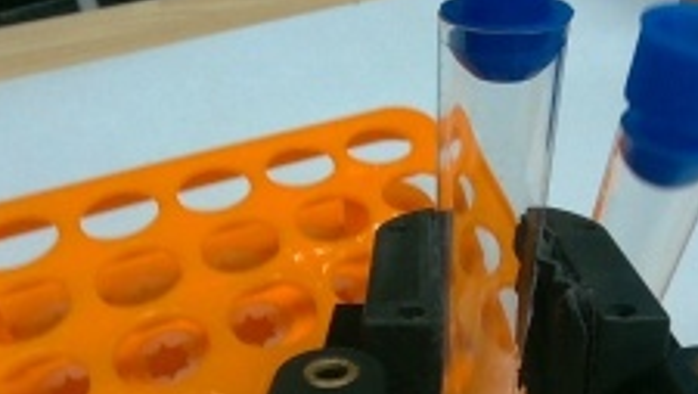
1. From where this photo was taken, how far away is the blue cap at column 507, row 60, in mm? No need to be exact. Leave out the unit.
61
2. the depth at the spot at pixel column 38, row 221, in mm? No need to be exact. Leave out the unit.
166
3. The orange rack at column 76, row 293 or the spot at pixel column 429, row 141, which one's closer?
orange rack at column 76, row 293
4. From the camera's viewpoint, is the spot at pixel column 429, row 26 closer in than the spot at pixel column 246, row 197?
no
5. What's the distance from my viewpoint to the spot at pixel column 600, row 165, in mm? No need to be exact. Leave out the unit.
253
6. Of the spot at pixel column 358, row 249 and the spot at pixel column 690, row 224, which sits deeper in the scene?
spot at pixel column 358, row 249
